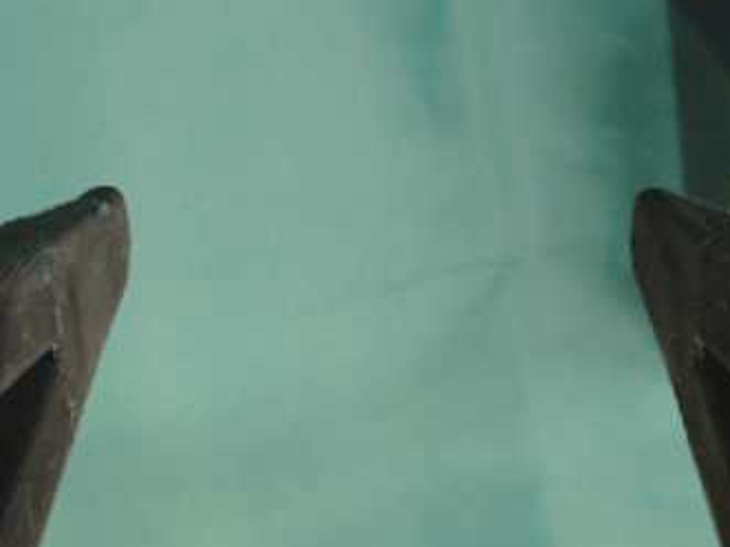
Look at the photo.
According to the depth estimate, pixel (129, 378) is 433 millimetres from the camera.
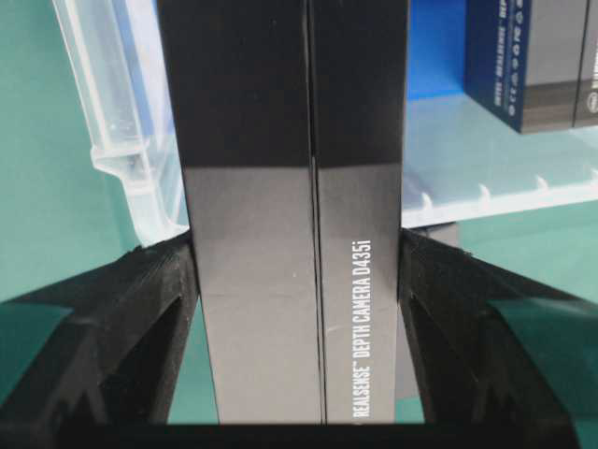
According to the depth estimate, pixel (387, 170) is 145 millimetres from the camera.
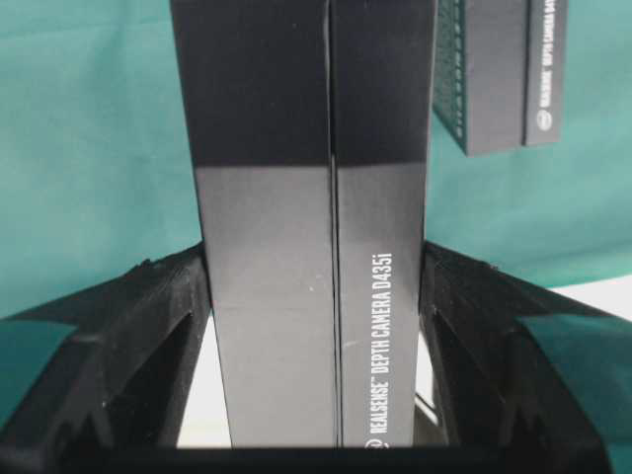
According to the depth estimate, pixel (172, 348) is 139 millimetres from the camera.
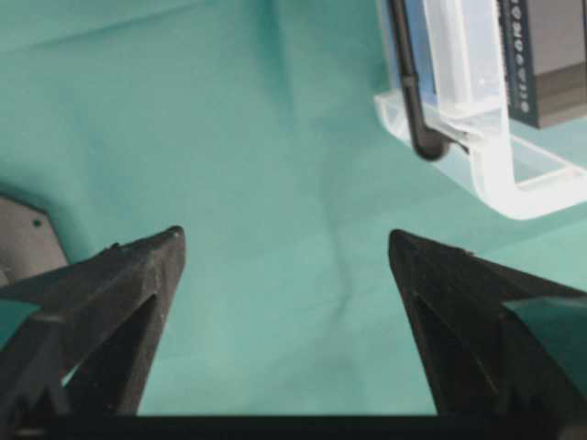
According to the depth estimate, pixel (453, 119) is 260 millimetres from the camera.
